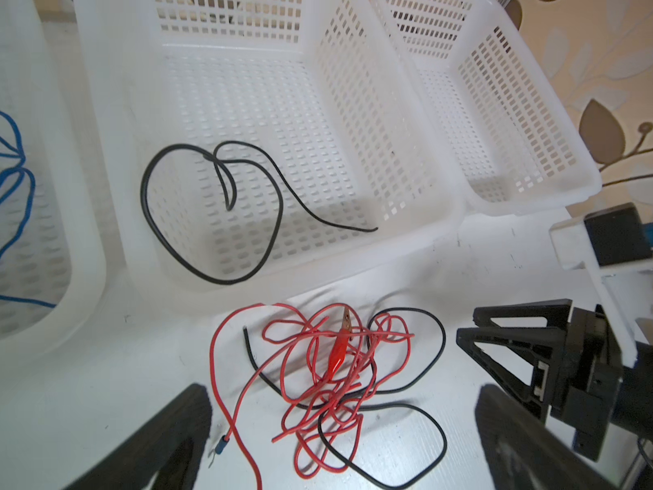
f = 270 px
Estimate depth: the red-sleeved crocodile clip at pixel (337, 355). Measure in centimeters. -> About 24.3 centimeters.
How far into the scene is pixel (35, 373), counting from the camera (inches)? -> About 8.2 inches.
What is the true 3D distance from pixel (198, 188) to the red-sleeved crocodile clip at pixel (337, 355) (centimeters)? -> About 20.3 centimeters.
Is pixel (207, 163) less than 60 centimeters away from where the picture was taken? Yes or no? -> Yes.
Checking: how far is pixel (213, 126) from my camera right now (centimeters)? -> About 31.0 centimeters.
